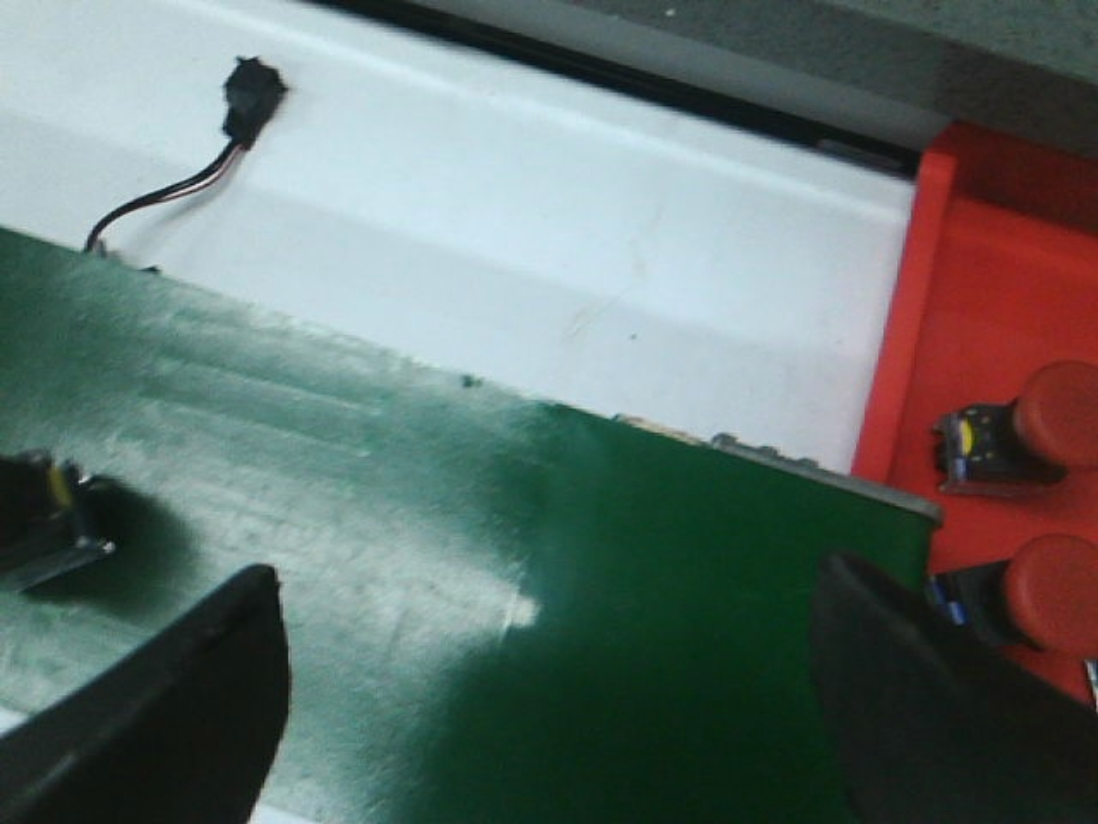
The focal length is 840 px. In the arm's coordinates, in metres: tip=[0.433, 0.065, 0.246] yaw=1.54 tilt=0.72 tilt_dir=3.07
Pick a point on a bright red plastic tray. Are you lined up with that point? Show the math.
Bright red plastic tray: at (978, 258)
Going straight down, the gripper lands at: (547, 672)
Gap right in the picture: about 0.195 m
Gap up in the picture: about 0.174 m
Picture right, in the arm's axes = (cos(yaw), sin(yaw)) = (cos(1.54), sin(1.54)) = (0.031, 1.000)
Picture up, in the arm's axes = (-sin(yaw), cos(yaw)) = (-1.000, 0.031)
Move = gap right * picture right + gap up * picture up = 0.195 * (0.031, 1.000) + 0.174 * (-1.000, 0.031) = (-0.168, 0.200) m
Goal = tip + move = (0.433, 0.065) + (-0.168, 0.200) = (0.265, 0.265) m
Distance to move = sqrt((-0.168)^2 + 0.200^2) = 0.261 m
Lined up (within 0.02 m)? 0.261 >= 0.02, so no
